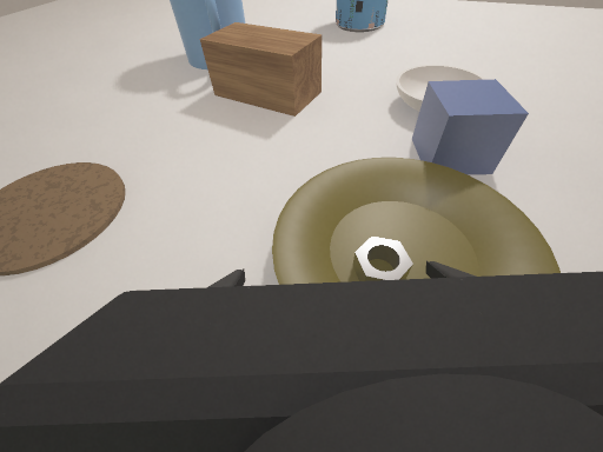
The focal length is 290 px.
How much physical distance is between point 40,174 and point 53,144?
52 millimetres

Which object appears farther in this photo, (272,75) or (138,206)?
(272,75)

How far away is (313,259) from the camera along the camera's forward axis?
161mm

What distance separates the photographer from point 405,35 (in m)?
0.408

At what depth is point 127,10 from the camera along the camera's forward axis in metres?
0.553

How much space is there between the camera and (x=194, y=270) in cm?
17.1

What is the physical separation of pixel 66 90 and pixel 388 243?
15.79 inches

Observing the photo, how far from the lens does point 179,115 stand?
0.288 meters

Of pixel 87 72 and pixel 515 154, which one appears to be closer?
pixel 515 154

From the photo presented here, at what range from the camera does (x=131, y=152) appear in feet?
0.822

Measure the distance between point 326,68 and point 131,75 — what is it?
0.238 meters

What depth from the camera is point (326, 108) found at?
11.25 inches

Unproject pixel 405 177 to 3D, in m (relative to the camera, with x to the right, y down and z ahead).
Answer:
(0.071, -0.033, 0.199)

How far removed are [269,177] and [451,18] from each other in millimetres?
445

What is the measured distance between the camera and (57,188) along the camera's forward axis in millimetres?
217

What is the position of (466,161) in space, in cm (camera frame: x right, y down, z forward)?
(11.8, -4.6, 20.7)

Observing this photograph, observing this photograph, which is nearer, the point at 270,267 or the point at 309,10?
the point at 270,267
